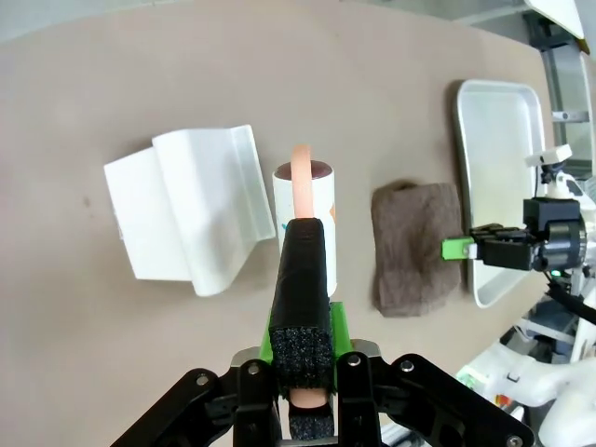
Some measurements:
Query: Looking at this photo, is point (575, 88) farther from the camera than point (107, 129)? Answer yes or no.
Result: Yes
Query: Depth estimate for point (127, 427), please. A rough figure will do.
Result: Approximately 29 cm.
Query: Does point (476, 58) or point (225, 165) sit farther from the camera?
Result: Point (476, 58) is farther.
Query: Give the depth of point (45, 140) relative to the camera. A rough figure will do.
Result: Close to 22 cm.
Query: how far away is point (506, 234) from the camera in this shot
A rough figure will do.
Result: The camera is 34 cm from point (506, 234).
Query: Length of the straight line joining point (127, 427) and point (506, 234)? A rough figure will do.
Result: Looks like 47 cm.
